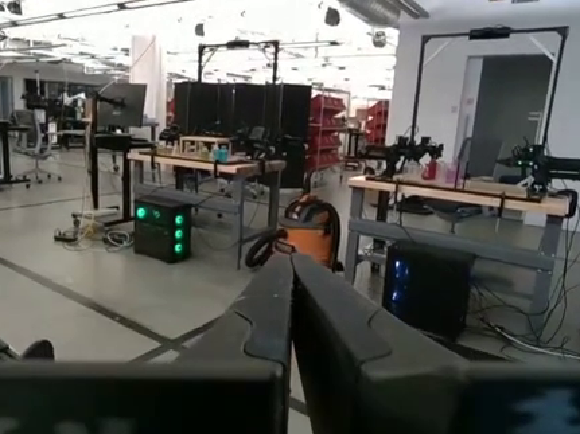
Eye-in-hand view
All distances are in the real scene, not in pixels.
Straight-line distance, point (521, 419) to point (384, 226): 3.1m.
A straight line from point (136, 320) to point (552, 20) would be 5.3m long.
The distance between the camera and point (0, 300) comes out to 2.6m.
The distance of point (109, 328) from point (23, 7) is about 4.7m.
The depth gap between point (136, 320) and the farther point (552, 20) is 2.5m.
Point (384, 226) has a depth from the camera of 3.1m.
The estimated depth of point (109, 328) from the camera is 2.4m.
